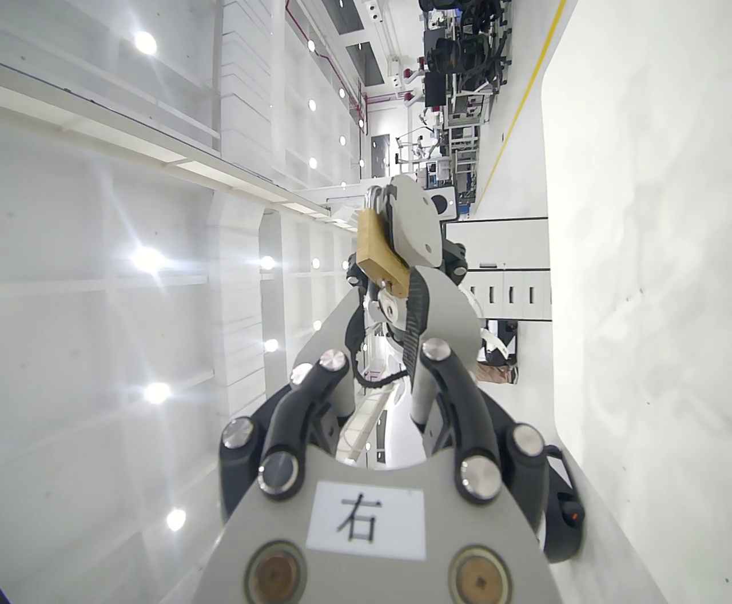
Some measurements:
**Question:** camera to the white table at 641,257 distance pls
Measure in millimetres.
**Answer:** 276 millimetres

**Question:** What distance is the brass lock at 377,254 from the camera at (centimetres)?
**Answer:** 17.3 centimetres

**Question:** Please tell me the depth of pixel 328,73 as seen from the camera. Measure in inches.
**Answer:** 246.9 inches

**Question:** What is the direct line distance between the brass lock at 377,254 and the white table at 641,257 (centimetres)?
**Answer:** 29.9 centimetres

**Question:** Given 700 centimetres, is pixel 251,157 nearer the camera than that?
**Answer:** yes

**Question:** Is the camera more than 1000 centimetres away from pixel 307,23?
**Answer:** no

